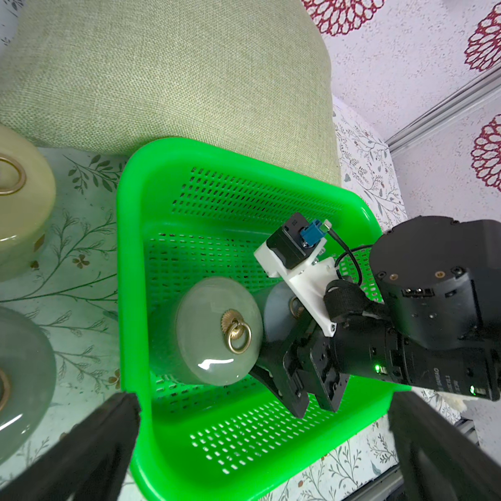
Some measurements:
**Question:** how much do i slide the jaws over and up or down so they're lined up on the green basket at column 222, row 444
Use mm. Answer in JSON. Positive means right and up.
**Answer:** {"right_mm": -41, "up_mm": -157}

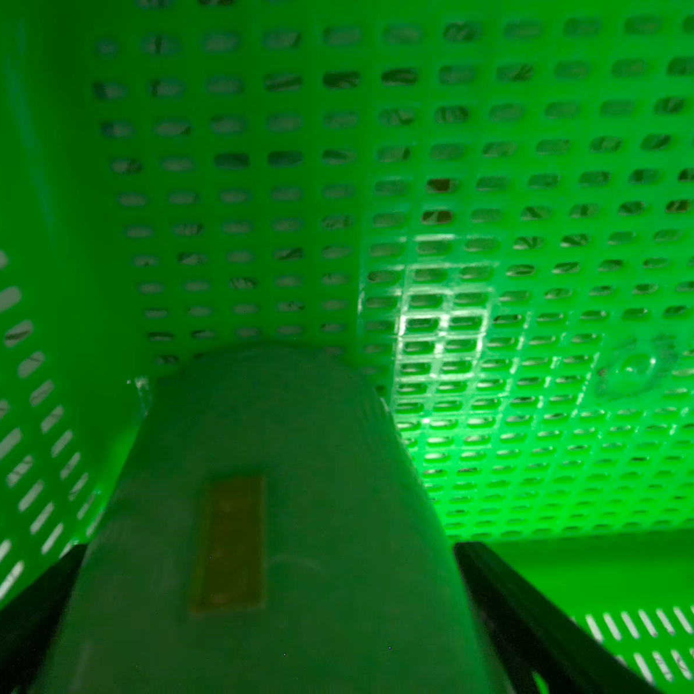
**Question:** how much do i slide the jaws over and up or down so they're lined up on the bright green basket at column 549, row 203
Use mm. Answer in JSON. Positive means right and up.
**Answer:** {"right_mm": 64, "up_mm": 74}

